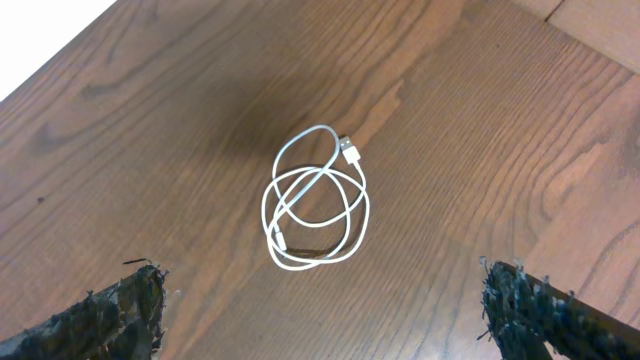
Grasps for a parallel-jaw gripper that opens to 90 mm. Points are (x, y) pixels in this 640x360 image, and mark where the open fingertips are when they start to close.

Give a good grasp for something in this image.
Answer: [[333, 163], [362, 144]]

